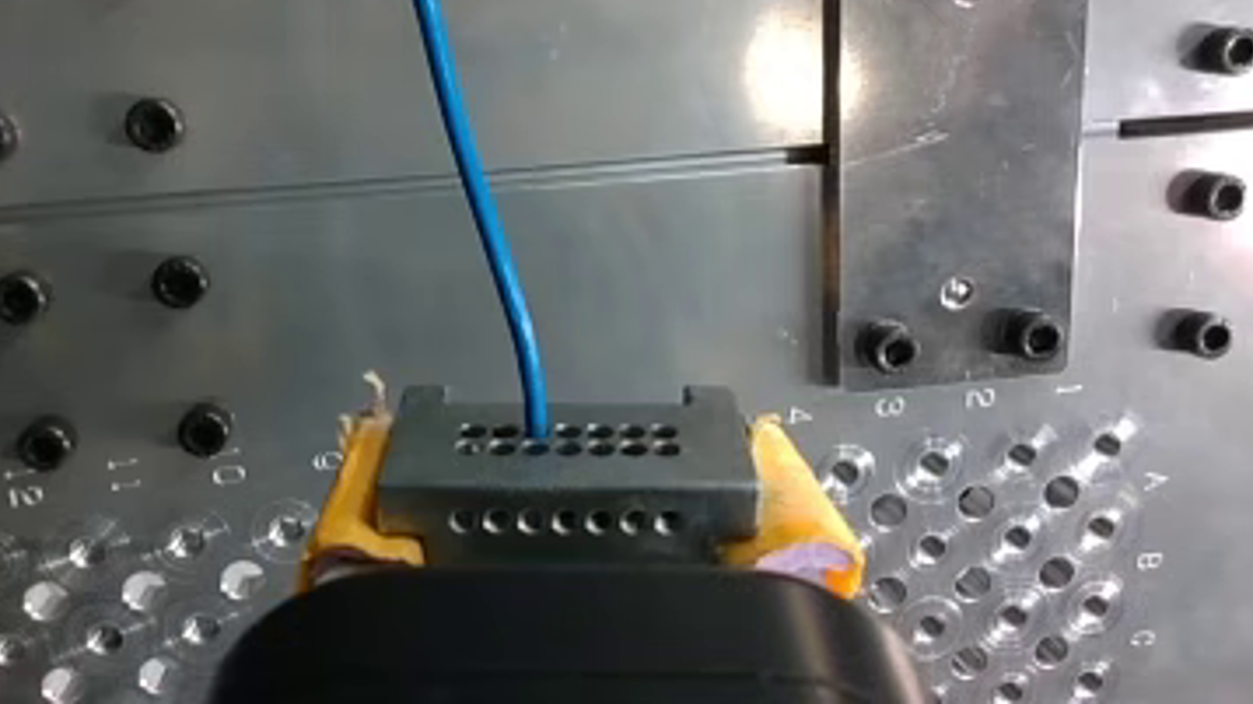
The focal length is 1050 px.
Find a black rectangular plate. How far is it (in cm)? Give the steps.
Pixel: (950, 127)
Opposite edges: (824, 129), (1079, 133)
Size in pixels = √((1079 - 824)² + (133 - 129)²) = 255 px
True size ≈ 5.1 cm
Depth = focal length · true size / size in pixels = 1050 · 5.1 / 255 = 21.0 cm
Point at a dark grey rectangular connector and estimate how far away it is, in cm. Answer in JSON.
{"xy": [568, 467], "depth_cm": 11.2}
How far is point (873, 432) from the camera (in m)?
0.23
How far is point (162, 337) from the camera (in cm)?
20.8
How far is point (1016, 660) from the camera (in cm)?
24.7
